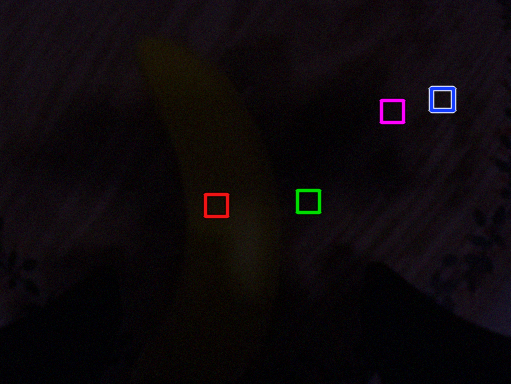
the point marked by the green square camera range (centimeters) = 15.2
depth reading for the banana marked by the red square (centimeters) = 11.6
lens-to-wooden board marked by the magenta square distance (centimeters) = 15.3
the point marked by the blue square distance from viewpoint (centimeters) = 15.2
